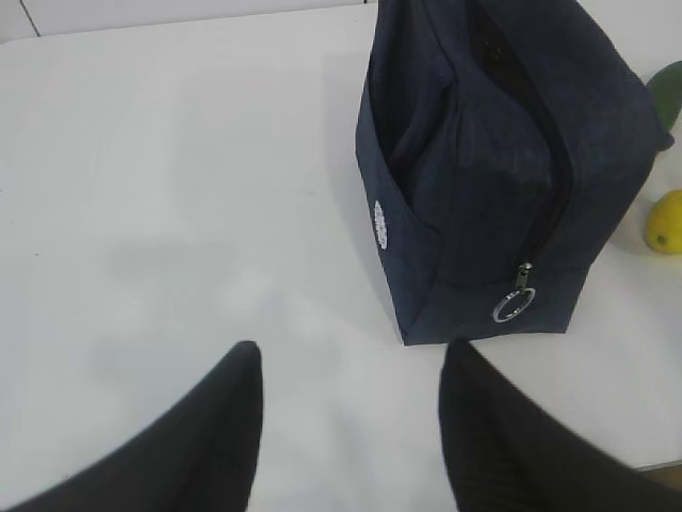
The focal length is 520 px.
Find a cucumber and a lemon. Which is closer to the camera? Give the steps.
Cucumber: at (669, 90), depth ≈ 49.2 cm
Lemon: at (665, 221), depth ≈ 39.8 cm
Depths: 39.8 < 49.2
Closer: lemon
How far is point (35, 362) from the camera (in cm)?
36.5
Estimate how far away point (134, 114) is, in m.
0.515
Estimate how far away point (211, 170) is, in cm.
47.0
